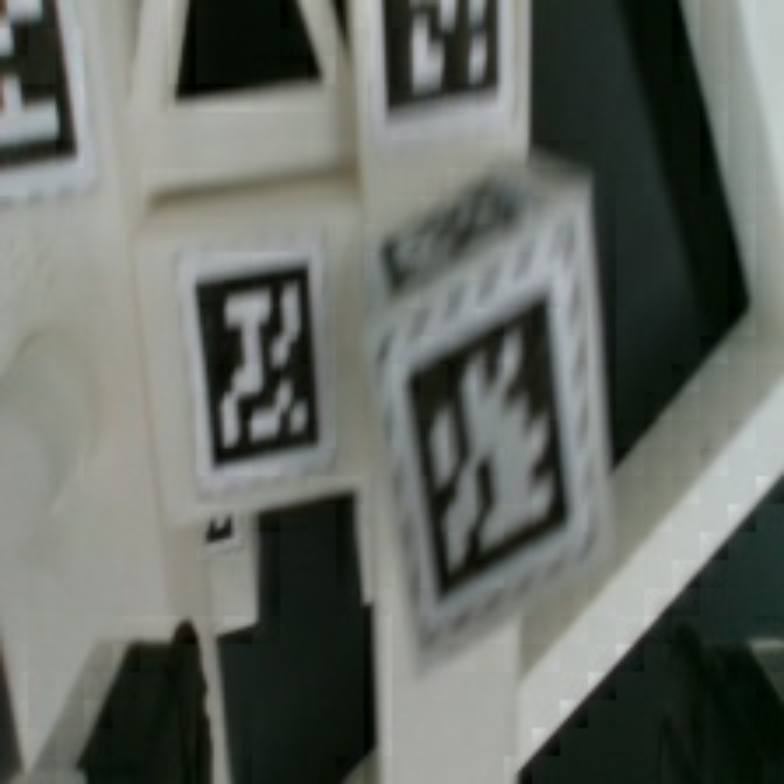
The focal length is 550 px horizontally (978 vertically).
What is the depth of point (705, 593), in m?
0.249
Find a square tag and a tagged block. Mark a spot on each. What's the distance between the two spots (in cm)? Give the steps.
Square tag: pixel (253, 323), depth: about 10.6 cm
Tagged block: pixel (484, 348), depth: about 7.9 cm
Difference in the image plane: about 4.0 cm
Depth difference = 10.6 - 7.9 = 2.7 cm
Straight-line distance = sqrt(difference in the image plane^2 + depth difference^2) = sqrt(4.0^2 + 2.7^2) = 4.8 cm
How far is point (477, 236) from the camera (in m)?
0.083
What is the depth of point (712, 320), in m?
0.222
